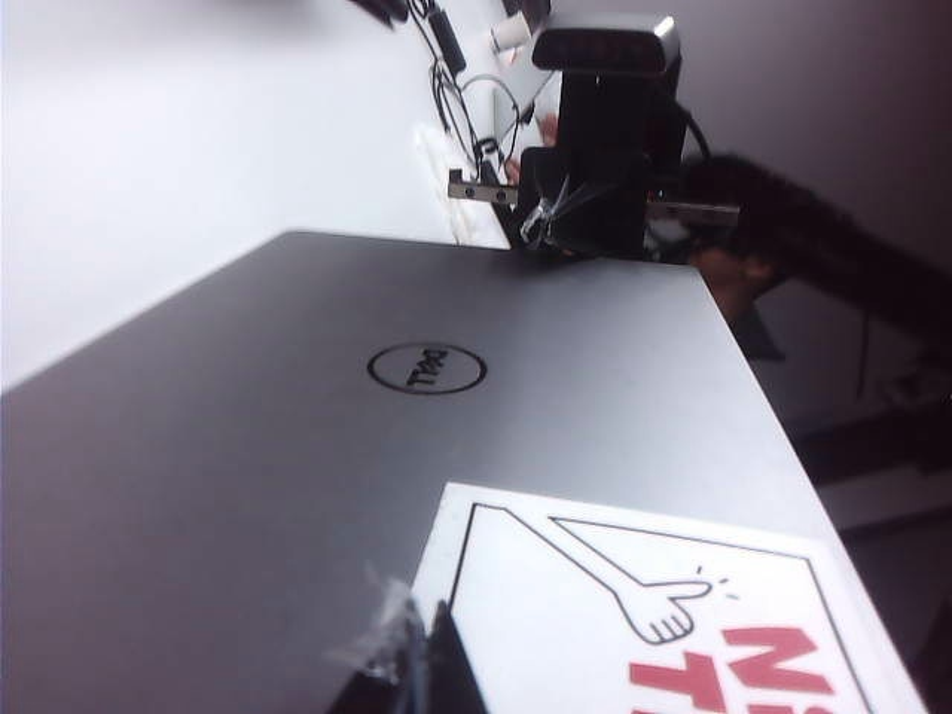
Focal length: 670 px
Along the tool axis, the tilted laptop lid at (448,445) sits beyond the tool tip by 7.0 centimeters.
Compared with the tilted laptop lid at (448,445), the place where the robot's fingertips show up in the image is lower.
